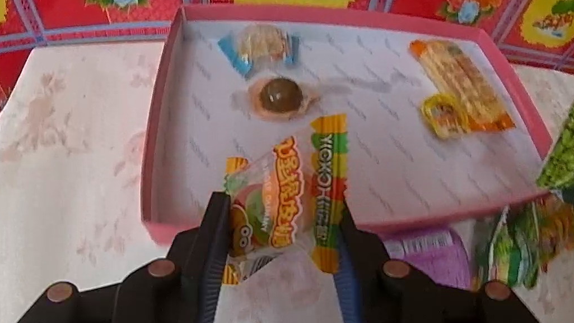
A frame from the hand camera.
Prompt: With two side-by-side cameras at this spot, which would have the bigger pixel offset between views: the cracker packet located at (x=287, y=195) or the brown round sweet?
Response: the cracker packet

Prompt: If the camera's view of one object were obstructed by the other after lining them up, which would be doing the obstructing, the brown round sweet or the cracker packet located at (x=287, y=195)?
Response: the cracker packet

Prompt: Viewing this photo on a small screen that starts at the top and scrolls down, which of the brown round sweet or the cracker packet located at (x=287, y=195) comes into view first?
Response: the brown round sweet

